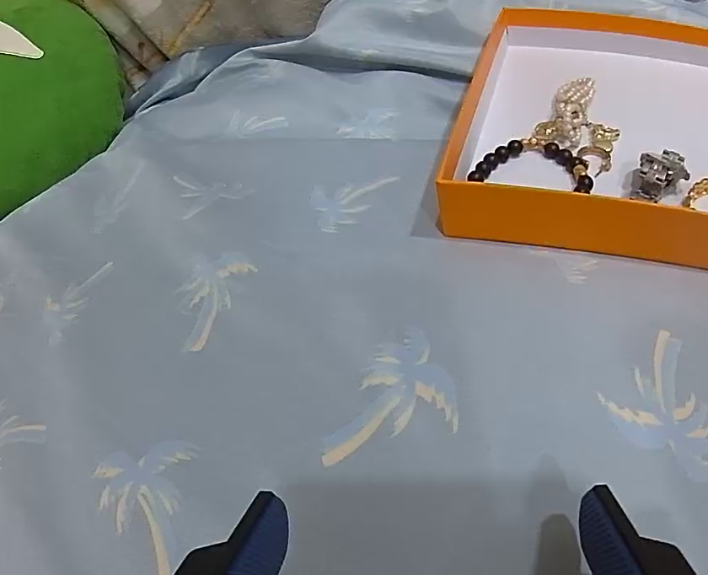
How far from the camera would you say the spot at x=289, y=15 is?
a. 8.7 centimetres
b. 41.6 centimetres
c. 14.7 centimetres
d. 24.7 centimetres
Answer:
b.
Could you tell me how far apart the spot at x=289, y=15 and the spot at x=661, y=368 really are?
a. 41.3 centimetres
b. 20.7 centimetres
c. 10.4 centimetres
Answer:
a.
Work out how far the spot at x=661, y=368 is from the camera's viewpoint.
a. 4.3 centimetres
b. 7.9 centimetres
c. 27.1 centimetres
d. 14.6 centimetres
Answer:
d.
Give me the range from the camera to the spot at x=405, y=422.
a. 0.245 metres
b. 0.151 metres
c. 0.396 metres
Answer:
b.
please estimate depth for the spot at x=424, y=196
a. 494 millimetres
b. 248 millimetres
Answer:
b.
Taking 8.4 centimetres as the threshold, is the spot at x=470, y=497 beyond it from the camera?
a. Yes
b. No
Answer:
a.
